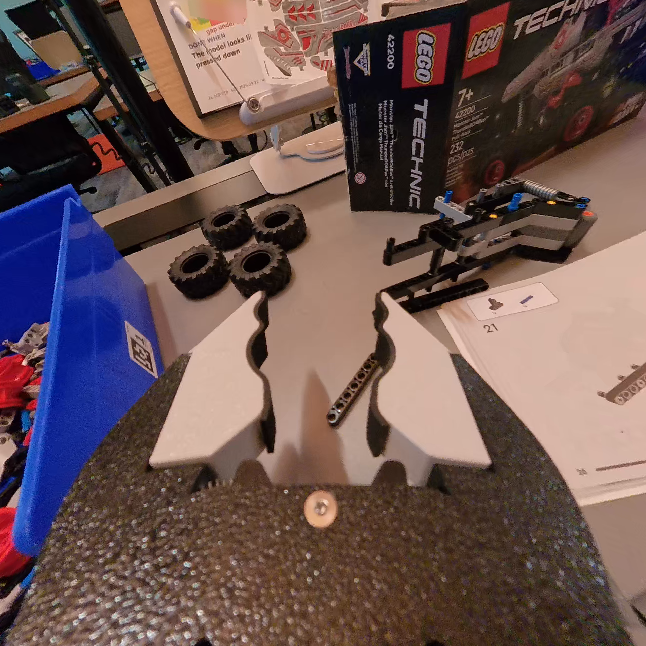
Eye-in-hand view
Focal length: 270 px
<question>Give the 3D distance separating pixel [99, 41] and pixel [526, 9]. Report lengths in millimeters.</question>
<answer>652 millimeters</answer>
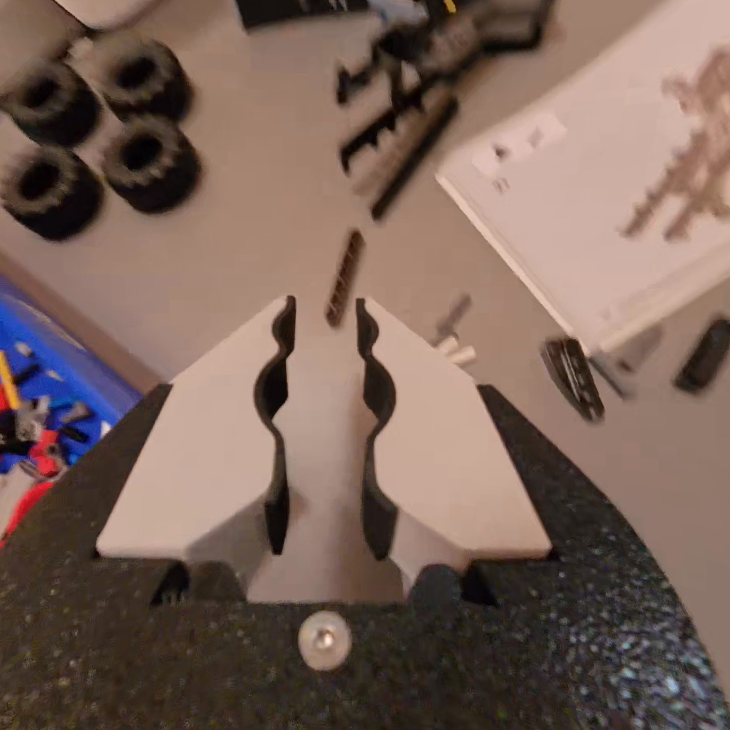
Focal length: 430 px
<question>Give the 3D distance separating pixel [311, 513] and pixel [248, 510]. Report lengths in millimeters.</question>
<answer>142 millimeters</answer>
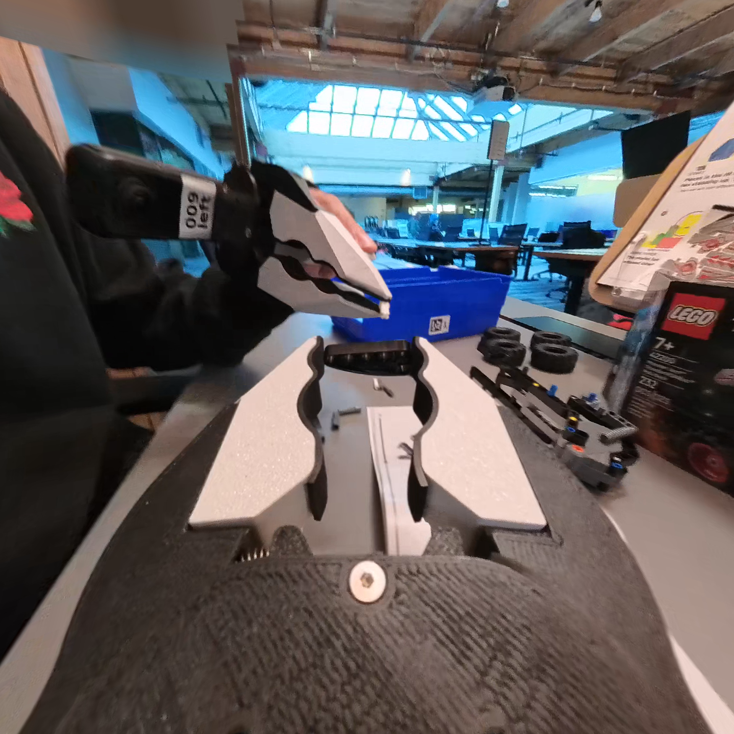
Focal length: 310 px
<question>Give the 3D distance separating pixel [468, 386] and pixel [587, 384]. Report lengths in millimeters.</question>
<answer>380 millimeters</answer>
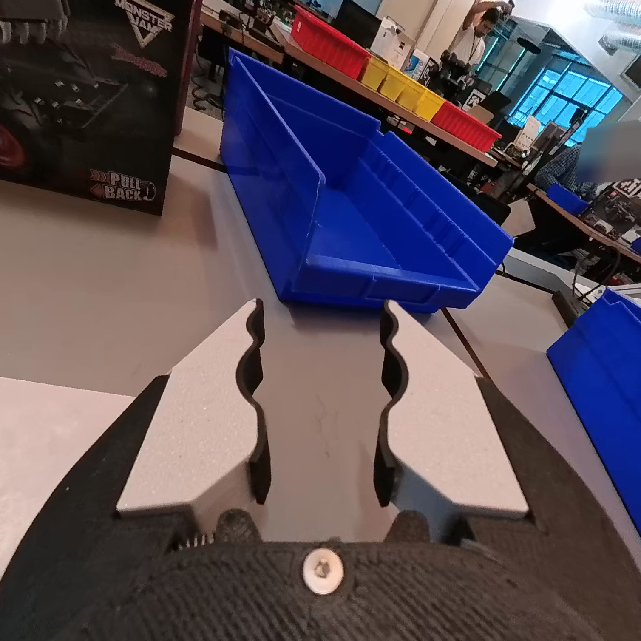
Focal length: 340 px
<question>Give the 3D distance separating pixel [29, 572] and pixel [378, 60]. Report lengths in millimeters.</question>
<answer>1812 millimeters</answer>
